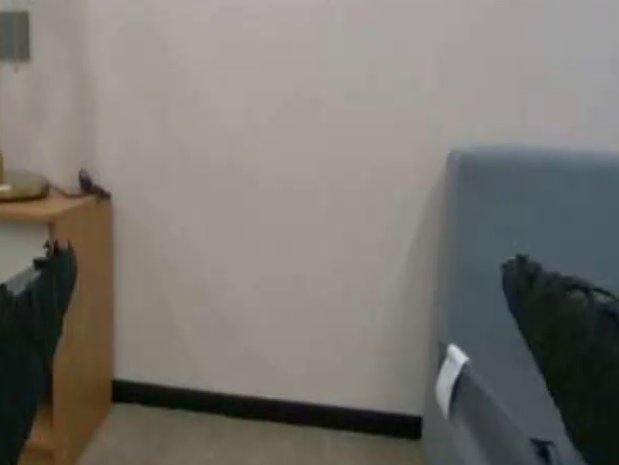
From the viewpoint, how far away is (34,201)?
1.04m

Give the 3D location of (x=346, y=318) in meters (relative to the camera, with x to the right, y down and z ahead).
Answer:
(0.089, 0.166, 1.324)

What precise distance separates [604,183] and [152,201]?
1018 millimetres

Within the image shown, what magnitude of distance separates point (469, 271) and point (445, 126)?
284 mm

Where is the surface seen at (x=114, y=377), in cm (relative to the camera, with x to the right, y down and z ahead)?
(-53.7, 29.9, 132.4)

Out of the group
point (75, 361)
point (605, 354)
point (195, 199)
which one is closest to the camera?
point (605, 354)

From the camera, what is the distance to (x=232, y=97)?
126.3 cm

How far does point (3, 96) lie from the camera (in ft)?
4.11

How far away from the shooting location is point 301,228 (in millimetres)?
1298

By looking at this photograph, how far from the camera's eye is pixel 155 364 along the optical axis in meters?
1.32

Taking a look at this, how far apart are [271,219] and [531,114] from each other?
25.19 inches

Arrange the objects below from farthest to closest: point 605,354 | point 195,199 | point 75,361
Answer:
1. point 195,199
2. point 75,361
3. point 605,354

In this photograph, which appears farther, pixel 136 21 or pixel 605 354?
pixel 136 21

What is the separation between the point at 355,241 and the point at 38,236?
0.74 meters

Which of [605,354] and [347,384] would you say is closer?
[605,354]

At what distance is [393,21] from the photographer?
1250 mm

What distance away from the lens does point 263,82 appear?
1.26m

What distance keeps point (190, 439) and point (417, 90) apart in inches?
33.24

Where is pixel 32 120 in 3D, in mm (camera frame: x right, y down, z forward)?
(-727, -222, 1260)

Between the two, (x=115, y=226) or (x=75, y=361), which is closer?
(x=75, y=361)

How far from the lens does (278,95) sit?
126.4cm

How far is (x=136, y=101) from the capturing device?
1.26 metres

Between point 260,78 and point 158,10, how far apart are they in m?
0.28
